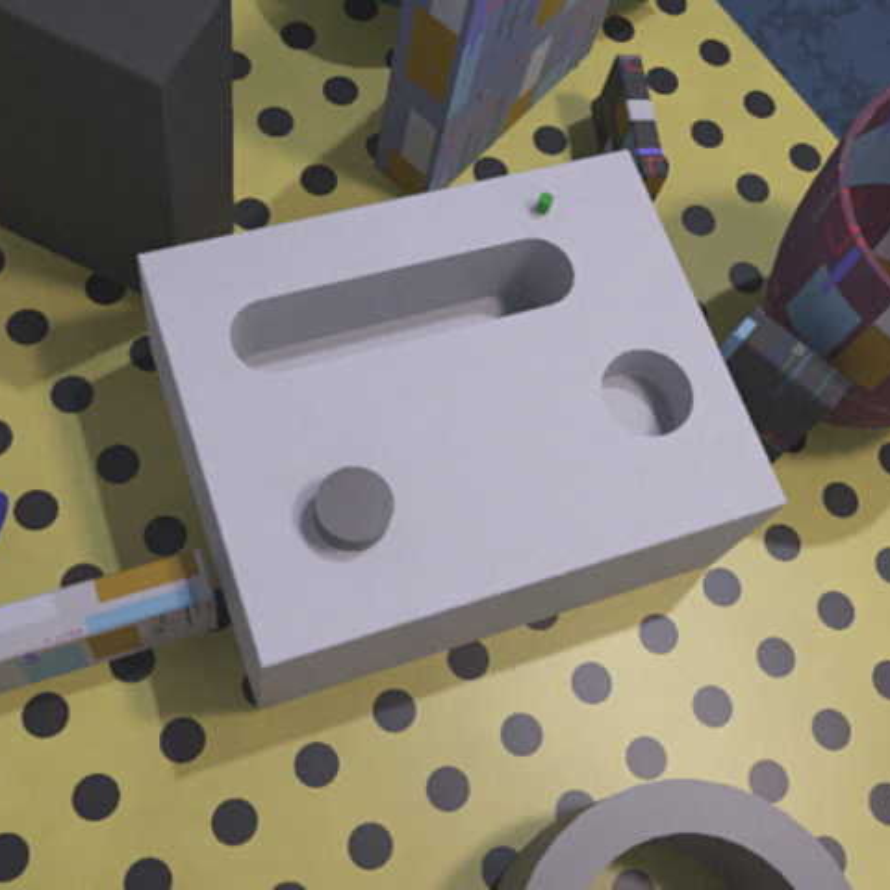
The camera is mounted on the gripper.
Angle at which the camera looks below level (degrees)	67
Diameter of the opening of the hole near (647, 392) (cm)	2.9
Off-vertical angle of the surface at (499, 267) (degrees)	0
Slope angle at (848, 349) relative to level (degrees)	86
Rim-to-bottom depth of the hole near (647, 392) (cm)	1.9
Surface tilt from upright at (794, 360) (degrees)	90
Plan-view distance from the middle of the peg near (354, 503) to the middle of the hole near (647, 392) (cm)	9.9
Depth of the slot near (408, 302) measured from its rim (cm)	3.7
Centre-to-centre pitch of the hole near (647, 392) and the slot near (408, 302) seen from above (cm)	7.8
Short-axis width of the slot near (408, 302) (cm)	2.5
